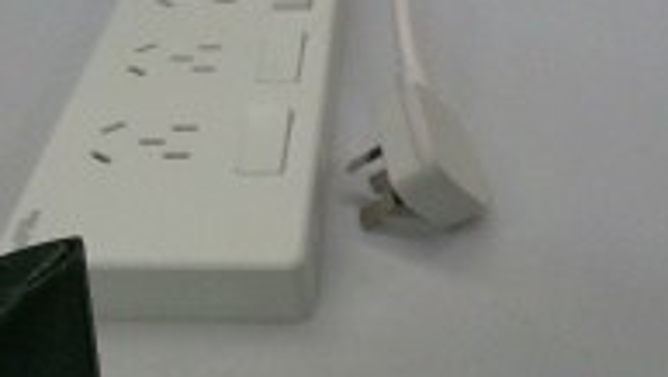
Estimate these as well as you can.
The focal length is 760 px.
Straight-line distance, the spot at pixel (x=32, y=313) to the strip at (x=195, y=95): 17.8 cm.
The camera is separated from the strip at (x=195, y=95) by 25.2 cm.
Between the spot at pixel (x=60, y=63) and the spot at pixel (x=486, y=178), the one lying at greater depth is the spot at pixel (x=60, y=63).
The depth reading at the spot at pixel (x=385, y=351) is 20.3 cm.
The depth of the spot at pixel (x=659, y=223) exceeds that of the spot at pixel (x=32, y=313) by 14.9 cm.
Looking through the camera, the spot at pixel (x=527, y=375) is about 19.4 cm away.
